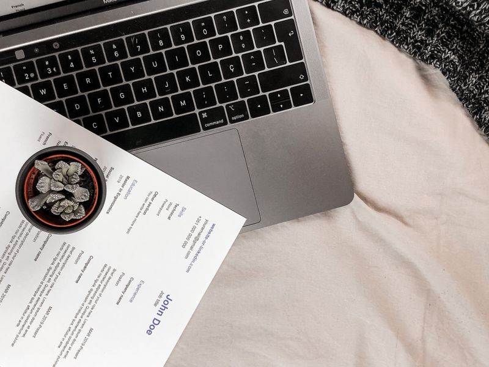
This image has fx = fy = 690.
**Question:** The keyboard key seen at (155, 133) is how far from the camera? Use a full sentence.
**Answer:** In camera coordinates, the keyboard key seen at (155, 133) has a depth of 56.0 centimeters.

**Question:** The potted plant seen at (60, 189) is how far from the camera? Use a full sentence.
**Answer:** In camera coordinates, the potted plant seen at (60, 189) has a depth of 51.5 centimeters.

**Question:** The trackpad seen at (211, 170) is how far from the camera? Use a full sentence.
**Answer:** In camera coordinates, the trackpad seen at (211, 170) has a depth of 57.0 centimeters.

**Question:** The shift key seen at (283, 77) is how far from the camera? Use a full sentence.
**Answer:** In camera coordinates, the shift key seen at (283, 77) has a depth of 56.3 centimeters.

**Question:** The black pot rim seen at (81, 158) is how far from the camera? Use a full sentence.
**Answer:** In camera coordinates, the black pot rim seen at (81, 158) has a depth of 53.1 centimeters.

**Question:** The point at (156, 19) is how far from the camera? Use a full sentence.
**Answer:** In camera coordinates, the point at (156, 19) has a depth of 55.5 centimeters.

